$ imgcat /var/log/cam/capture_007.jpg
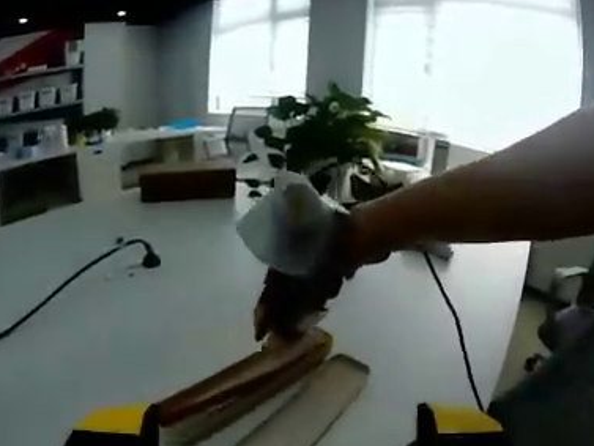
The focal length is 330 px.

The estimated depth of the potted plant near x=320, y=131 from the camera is 100.3 cm.
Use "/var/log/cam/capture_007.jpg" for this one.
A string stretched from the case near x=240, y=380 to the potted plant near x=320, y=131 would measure 82.1 cm.
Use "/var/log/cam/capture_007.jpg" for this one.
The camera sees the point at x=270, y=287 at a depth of 34.9 cm.
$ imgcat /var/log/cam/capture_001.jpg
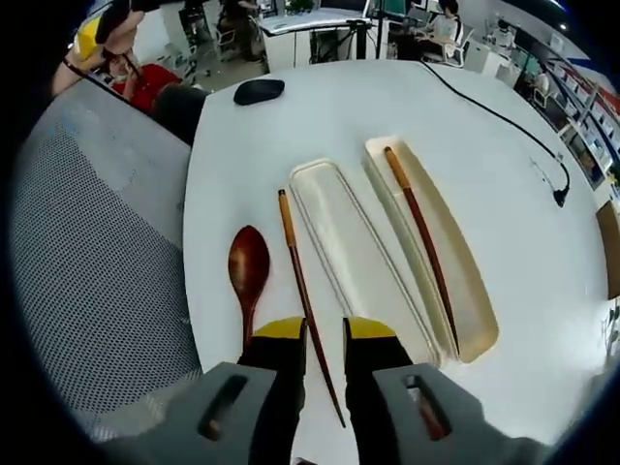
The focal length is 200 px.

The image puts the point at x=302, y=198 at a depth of 20.7 cm.
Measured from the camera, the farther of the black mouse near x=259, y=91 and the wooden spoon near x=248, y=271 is the black mouse.
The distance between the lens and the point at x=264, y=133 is 26.4 cm.
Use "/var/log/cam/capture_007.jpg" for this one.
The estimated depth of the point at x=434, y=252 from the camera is 71.2 cm.
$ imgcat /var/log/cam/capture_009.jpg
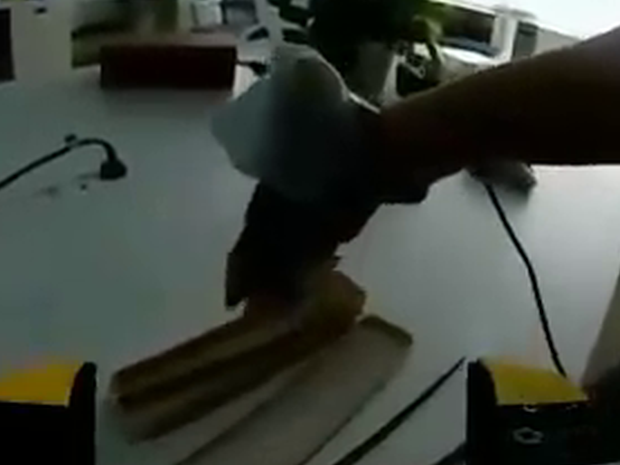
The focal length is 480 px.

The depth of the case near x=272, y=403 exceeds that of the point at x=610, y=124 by 13.2 cm.
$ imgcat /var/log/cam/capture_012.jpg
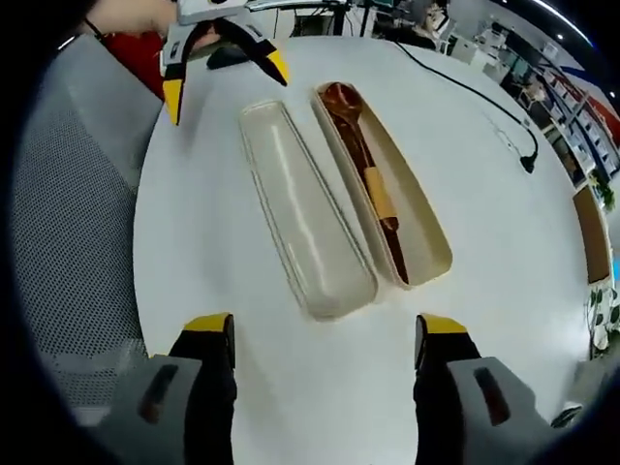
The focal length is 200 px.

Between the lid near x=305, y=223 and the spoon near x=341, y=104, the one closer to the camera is the lid.
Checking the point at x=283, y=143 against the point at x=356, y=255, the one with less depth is the point at x=356, y=255.
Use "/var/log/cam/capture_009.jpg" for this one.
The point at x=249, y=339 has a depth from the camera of 38.2 cm.
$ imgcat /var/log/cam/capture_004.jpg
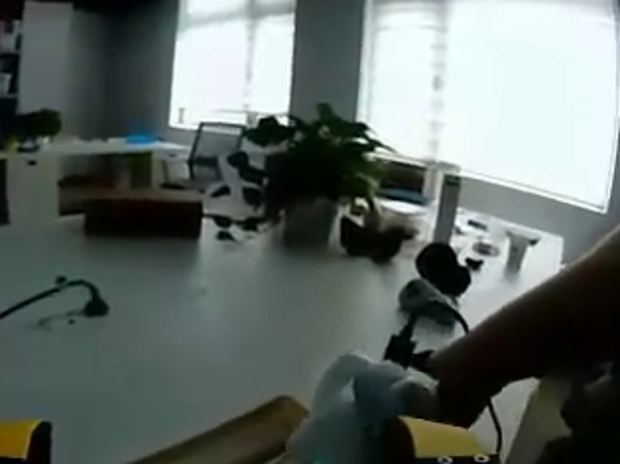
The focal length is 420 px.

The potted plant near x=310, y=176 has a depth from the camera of 107.7 cm.
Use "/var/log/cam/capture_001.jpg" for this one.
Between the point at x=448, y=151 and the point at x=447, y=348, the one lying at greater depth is the point at x=448, y=151.
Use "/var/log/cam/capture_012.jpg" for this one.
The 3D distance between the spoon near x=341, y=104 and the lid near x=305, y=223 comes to 13.6 cm.
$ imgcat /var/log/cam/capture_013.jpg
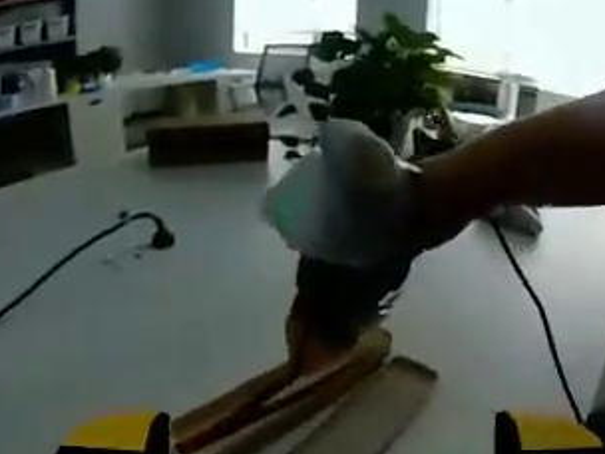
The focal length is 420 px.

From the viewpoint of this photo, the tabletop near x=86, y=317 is 46.0 cm away.
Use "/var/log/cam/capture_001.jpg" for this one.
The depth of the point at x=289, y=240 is 18.4 cm.
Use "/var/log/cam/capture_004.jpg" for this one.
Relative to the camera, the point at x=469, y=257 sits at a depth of 116.9 cm.
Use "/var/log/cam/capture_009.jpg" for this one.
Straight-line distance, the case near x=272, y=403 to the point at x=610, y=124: 29.2 cm.
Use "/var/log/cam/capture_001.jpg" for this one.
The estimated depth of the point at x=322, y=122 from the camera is 26.6 cm.
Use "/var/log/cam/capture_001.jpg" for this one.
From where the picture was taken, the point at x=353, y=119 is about 26.5 cm away.
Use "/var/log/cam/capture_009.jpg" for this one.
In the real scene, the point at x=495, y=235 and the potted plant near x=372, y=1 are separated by 63.2 cm, point to point.
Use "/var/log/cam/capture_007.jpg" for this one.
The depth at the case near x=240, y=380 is 33.2 cm.
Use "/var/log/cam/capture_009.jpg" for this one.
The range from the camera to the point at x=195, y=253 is 48.9 cm.
